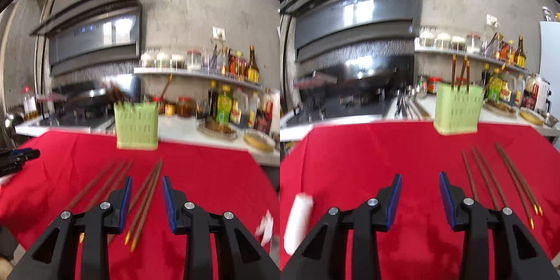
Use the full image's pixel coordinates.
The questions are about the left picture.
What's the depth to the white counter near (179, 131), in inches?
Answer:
Around 23.4 in.
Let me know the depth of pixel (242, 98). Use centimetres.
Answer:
Roughly 61.0 cm.
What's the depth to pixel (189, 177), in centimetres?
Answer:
Looks like 31.1 cm.
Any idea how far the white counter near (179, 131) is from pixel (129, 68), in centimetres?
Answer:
Somewhere around 58.1 cm.
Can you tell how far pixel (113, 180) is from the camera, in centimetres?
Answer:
30.7 cm or so.
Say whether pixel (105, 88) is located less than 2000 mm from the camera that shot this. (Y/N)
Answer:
Y
